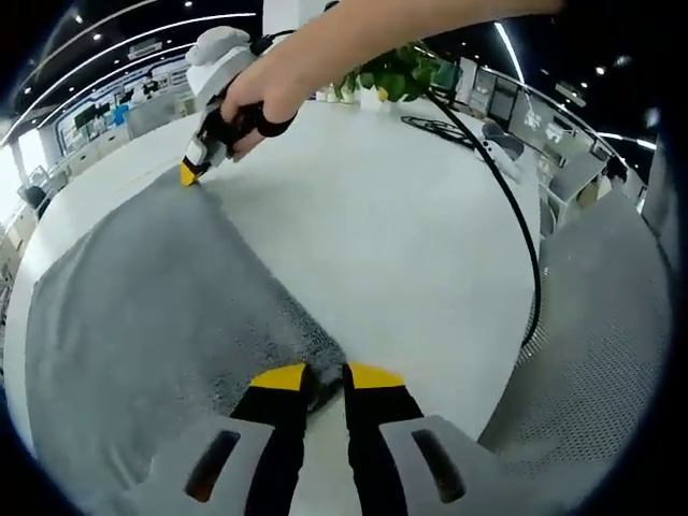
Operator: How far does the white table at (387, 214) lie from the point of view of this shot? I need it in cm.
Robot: About 22.7 cm.
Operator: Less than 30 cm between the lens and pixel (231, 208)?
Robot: Yes.
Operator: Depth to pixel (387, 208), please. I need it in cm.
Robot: About 23.5 cm.
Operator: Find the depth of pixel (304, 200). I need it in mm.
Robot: About 232 mm.
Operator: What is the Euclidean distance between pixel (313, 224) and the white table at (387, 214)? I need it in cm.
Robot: About 7.7 cm.
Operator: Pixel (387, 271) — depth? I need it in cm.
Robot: About 17.7 cm.
